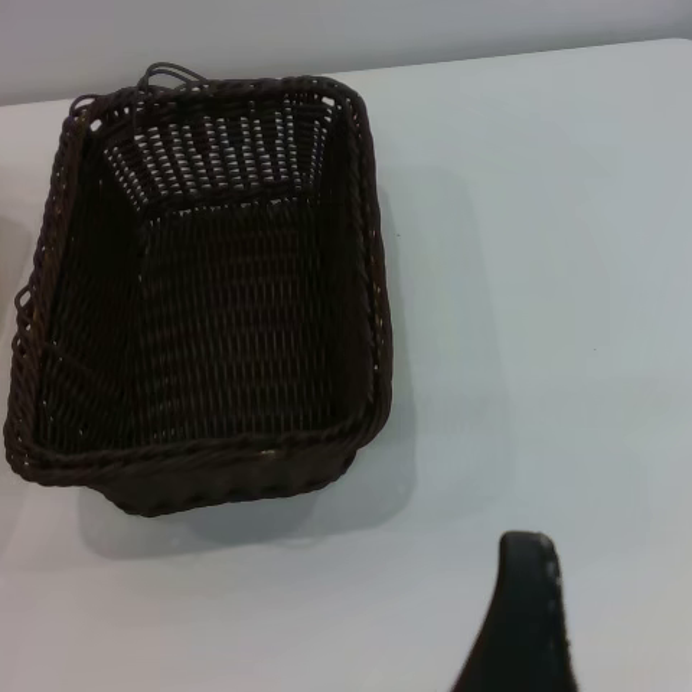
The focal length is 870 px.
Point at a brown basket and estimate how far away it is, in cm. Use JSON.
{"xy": [201, 364], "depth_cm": 55.8}
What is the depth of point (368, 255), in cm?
50.2
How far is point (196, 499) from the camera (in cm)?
48.6
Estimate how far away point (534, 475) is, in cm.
51.4
